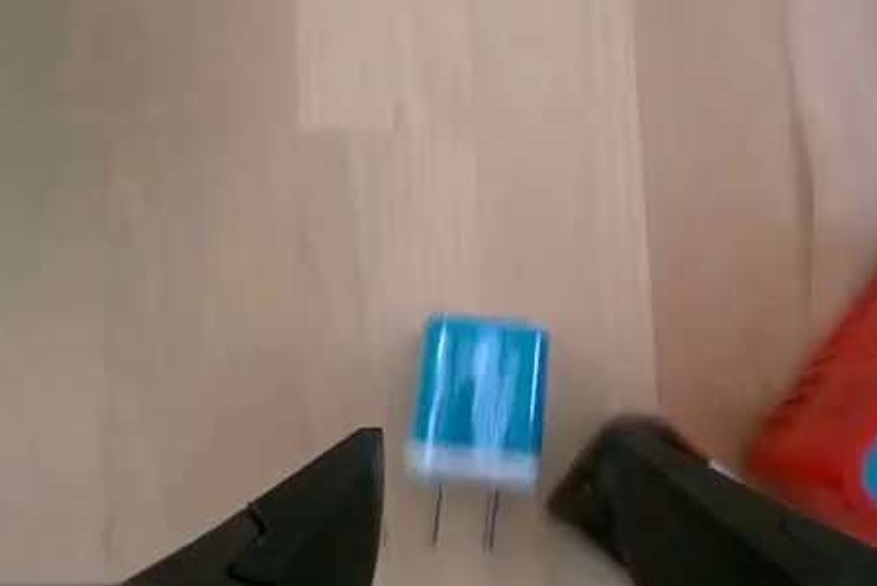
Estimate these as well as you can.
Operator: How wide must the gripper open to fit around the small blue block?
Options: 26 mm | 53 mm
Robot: 26 mm
